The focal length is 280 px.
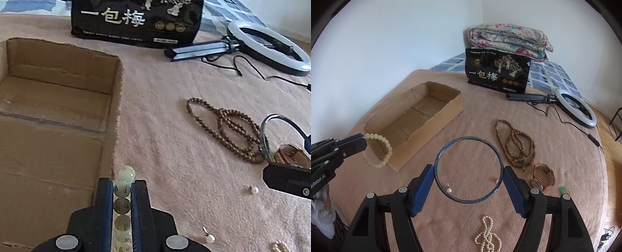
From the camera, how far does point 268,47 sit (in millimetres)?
695

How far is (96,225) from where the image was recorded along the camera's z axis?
0.275 feet

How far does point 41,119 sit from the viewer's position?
312 mm

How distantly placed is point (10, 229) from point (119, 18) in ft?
1.269

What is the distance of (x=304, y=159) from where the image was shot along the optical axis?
37.7 cm

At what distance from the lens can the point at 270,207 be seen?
1.033 ft

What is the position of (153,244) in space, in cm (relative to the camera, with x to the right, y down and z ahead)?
(0.0, 3.5, 7.8)

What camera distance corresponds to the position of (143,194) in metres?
0.108

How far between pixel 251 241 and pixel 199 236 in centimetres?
6.1

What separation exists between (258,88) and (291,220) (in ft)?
0.920

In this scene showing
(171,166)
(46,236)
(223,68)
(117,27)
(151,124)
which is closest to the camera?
(46,236)

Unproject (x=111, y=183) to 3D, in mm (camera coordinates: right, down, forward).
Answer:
(-18, 24, 116)

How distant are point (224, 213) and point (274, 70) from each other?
432 mm

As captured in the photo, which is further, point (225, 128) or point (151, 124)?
point (225, 128)

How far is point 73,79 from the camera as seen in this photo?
1.198 ft

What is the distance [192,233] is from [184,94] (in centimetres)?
23.1

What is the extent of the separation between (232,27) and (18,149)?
0.599m

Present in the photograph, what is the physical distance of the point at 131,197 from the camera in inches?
4.29

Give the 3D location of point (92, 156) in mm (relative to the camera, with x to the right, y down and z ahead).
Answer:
(-67, 33, 297)

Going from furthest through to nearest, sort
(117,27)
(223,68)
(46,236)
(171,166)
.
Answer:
(223,68)
(117,27)
(171,166)
(46,236)

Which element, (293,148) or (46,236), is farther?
(293,148)

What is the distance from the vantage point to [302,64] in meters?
0.611

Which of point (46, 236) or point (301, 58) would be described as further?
point (301, 58)
